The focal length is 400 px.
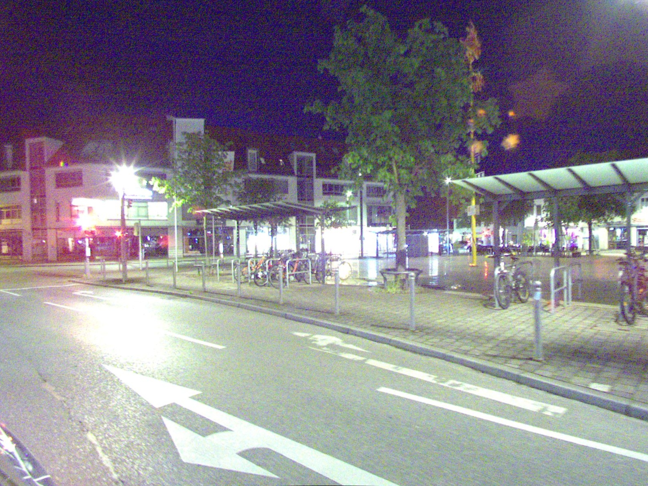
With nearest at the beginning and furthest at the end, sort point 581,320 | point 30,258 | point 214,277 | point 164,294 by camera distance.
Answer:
point 581,320, point 164,294, point 214,277, point 30,258

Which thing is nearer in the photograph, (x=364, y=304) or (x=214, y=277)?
(x=364, y=304)

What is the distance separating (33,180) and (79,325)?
4854 centimetres

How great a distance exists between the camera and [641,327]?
6.03m

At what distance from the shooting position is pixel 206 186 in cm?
1844

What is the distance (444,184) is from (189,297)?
784cm

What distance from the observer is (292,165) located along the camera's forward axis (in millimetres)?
55094

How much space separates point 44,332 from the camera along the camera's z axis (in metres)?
7.35

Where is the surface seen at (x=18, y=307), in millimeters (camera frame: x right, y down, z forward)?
(-8242, 1693, 11041)

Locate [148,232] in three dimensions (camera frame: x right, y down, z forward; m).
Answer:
(-19.67, -1.17, 45.68)

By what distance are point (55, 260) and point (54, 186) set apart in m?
7.83

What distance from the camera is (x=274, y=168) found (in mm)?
54002

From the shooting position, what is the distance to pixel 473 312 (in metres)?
7.43

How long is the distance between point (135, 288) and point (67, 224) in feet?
118

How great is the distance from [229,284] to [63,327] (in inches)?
272

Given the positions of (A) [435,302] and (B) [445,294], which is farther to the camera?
(B) [445,294]

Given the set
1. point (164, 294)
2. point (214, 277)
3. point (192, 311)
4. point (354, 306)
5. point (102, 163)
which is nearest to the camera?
point (354, 306)

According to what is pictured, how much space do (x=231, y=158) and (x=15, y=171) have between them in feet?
109

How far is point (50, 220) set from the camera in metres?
44.9

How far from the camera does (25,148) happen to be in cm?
4610

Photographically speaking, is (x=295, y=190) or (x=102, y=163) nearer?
(x=102, y=163)

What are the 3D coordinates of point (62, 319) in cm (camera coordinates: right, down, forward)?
(-563, 161, 880)

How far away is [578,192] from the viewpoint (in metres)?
7.81
